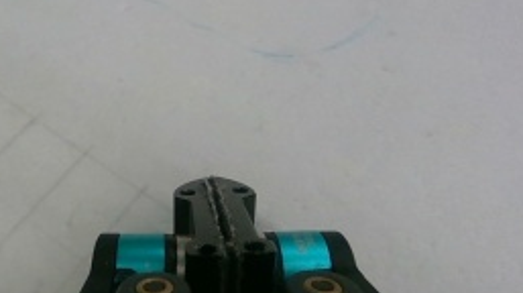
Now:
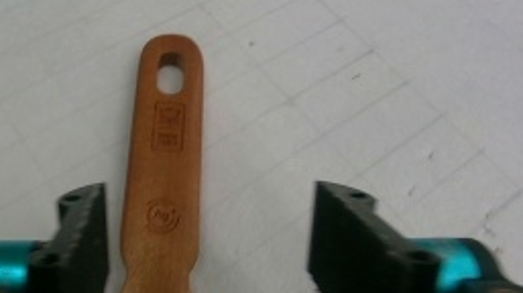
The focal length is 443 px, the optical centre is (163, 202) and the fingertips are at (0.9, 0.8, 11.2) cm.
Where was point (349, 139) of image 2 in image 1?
out of view
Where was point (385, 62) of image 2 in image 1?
[5, 98]
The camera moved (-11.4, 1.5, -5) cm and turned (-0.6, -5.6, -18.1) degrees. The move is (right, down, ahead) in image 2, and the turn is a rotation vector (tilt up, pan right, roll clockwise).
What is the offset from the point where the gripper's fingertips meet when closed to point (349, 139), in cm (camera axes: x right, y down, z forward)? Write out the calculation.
In image 1: out of view, so can't triangulate
Depth by eye ≈ 16.6 cm
Right of the camera = (x - centre x) · depth / focal length = (349 - 163) · 16.6 / 443 = 7.0 cm
Down from the camera = (y - centre y) · depth / focal length = (139 - 202) · 16.6 / 443 = -2.4 cm
Offset = (right, down, depth) - fingertips = (7.0, -2.4, 16.6) - (0.9, 0.8, 11.2) = (6.1, -3.2, 5.4) cm
Between the fingers? no
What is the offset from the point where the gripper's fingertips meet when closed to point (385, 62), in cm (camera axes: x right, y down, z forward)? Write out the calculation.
In image 1: (5, 98)
Lens distortion: small
Corrected for the turn = (5, 98) rotated by (0.6, 5.6, 18.1) degrees = (91, 60)
Disparity in x = 91 - 385 = -294 px
Pixels from centre = 91 - 163 = -72 px
Depth = (focal length · move right - pixels from centre · move ahead) / disparity = (443 · (-11.4) - (-72) · (-5)) / (-294) = (-5050.2 - 360) / (-294) = -5410.2 / (-294) = 18.4 cm
Right of the camera = (x - centre x) · depth / focal length = (385 - 163) · 18.4 / 443 = 9.2 cm
Down from the camera = (y - centre y) · depth / focal length = (62 - 202) · 18.4 / 443 = -5.8 cm
Offset = (right, down, depth) - fingertips = (9.2, -5.8, 18.4) - (0.9, 0.8, 11.2) = (8.3, -6.6, 7.2) cm
Between the fingers? no
